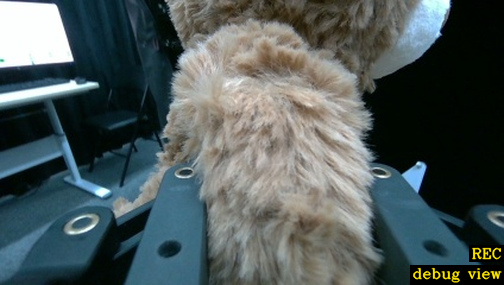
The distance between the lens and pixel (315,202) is 61 mm.
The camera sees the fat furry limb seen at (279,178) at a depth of 63 mm.
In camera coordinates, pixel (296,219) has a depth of 59 mm.
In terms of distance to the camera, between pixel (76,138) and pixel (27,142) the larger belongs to pixel (76,138).
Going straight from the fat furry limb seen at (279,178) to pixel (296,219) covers 10 mm.
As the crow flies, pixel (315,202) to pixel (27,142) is 2195 mm.
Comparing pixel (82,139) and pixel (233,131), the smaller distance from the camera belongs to pixel (233,131).
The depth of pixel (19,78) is 1565 mm.
